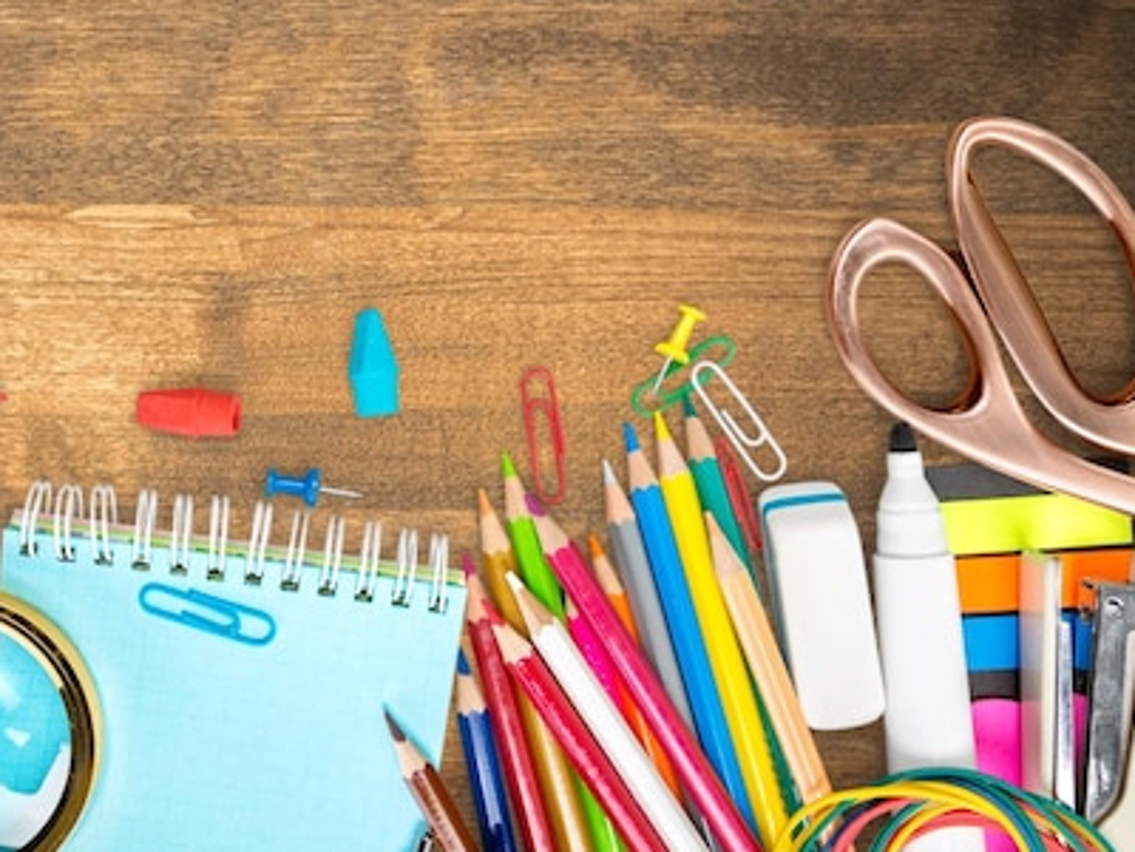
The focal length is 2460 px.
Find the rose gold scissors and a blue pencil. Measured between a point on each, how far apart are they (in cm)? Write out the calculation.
Rose gold scissors: pixel (1034, 345), depth ≈ 55.0 cm
Blue pencil: pixel (685, 626), depth ≈ 55.2 cm
Difference across the image ≈ 10.0 cm
Depth difference = 55.2 - 55.0 = 0.2 cm
Distance = sqrt(difference across the image^2 + depth difference^2) = sqrt(10.0^2 + 0.2^2) = 10.0 cm
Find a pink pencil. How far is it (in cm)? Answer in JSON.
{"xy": [659, 714], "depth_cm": 54.8}
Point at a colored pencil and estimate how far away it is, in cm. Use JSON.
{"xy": [722, 643], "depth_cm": 55.3}
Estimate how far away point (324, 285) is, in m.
0.561
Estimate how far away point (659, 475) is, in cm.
55.8
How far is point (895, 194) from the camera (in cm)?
56.1
